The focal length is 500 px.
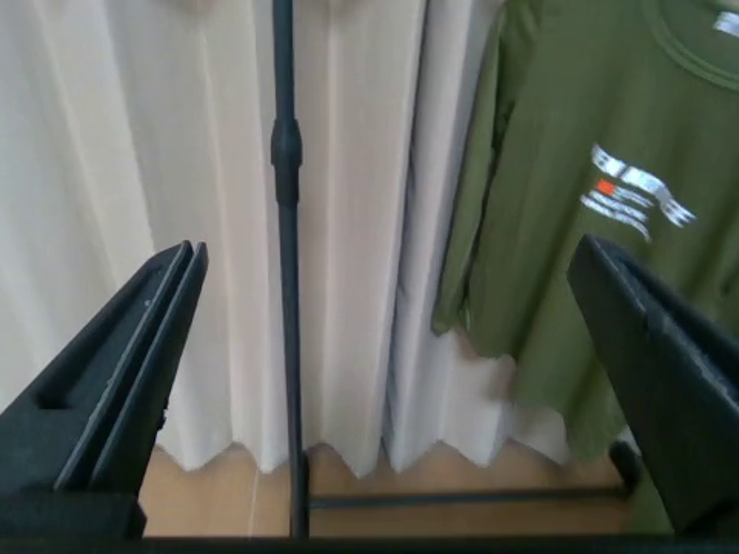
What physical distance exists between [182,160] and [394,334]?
1.591 feet

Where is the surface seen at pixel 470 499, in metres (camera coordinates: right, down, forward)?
(0.217, 0.486, 1.104)

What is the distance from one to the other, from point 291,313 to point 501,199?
0.35 m

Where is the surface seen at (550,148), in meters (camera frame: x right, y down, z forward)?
(0.234, -0.169, 0.668)

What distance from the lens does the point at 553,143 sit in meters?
0.66

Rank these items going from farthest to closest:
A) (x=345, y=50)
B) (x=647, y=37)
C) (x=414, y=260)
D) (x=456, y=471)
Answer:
(x=456, y=471) → (x=414, y=260) → (x=345, y=50) → (x=647, y=37)

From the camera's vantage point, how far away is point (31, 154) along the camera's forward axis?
68.6 cm

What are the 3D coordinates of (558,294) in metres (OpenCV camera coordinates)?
(0.262, 0.024, 0.718)

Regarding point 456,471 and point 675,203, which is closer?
point 675,203

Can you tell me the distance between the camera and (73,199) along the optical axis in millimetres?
748

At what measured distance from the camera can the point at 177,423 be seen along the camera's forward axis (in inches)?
40.66

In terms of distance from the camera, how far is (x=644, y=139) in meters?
0.58

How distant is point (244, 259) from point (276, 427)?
0.39 m

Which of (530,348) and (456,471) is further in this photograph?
(456,471)

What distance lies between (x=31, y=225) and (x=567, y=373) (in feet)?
2.77

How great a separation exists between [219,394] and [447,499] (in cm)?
54.3

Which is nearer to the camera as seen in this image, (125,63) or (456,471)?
(125,63)

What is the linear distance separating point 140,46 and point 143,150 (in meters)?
0.14

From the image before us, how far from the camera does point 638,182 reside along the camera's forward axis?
59.7 centimetres

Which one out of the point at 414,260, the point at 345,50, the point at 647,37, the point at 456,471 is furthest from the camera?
the point at 456,471

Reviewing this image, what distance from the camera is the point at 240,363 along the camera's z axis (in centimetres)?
100.9

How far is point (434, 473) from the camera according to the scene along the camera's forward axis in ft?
3.76

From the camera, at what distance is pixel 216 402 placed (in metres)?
1.04
